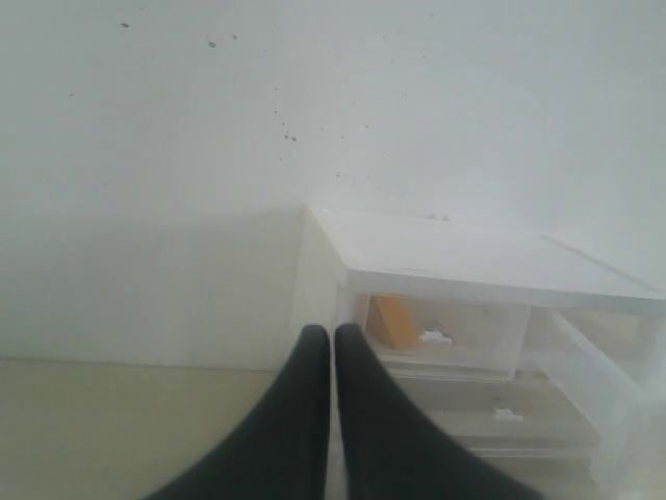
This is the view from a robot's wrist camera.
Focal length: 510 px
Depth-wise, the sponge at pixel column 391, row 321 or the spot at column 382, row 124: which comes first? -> sponge at pixel column 391, row 321
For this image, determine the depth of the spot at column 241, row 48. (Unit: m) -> 0.602
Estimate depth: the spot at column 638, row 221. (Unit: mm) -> 755
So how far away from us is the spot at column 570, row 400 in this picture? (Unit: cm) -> 50.9
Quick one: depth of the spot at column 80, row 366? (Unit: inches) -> 26.0
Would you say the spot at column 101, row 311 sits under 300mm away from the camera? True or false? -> False.
